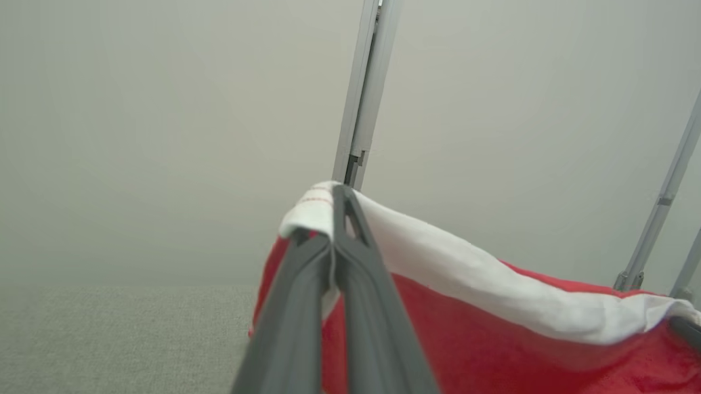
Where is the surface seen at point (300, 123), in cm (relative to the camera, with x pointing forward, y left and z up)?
(64.5, 10.0, 14.6)

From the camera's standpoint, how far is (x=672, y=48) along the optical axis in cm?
86.7

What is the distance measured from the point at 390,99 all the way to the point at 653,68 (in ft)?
2.540

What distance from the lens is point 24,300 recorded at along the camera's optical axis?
33.3 centimetres

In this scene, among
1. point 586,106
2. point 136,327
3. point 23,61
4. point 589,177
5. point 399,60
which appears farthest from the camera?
point 589,177

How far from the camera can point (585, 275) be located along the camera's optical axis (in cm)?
107.1

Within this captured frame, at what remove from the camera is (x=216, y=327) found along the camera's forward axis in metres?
0.345

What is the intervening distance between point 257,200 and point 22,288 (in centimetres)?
37.9

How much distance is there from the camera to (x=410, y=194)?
2.586 feet

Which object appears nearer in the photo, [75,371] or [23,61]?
[75,371]

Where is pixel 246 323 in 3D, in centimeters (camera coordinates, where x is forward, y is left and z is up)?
(35.9, 11.2, -13.6)

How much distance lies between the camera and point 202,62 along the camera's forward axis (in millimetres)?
553

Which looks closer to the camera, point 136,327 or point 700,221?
point 136,327

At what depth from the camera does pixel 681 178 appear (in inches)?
41.09

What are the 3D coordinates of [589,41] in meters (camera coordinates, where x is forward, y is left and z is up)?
(0.786, -0.586, 0.380)

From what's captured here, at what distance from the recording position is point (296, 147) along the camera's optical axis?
2.164ft

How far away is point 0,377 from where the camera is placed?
24.4 cm

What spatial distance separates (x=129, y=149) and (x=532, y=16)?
0.878 metres

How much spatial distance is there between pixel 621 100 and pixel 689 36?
0.922 feet

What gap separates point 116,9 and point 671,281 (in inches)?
65.29

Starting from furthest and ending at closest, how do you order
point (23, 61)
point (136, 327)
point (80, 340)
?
point (23, 61)
point (136, 327)
point (80, 340)

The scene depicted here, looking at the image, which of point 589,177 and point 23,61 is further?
point 589,177

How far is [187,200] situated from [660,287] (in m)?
1.455
